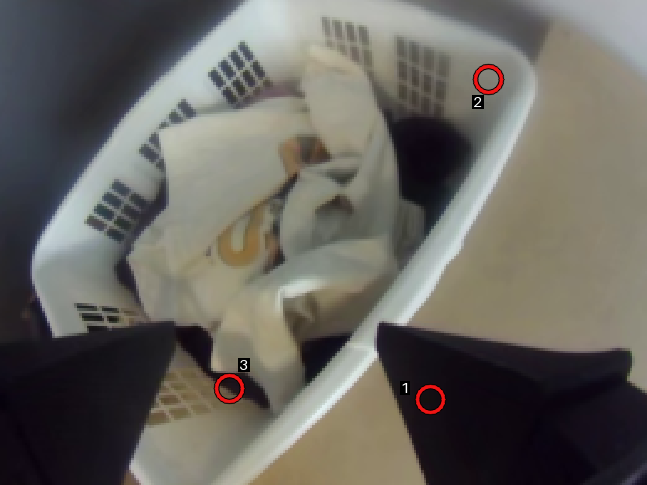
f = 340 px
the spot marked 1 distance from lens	8 cm
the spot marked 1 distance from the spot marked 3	42 cm
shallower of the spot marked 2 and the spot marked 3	The spot marked 2
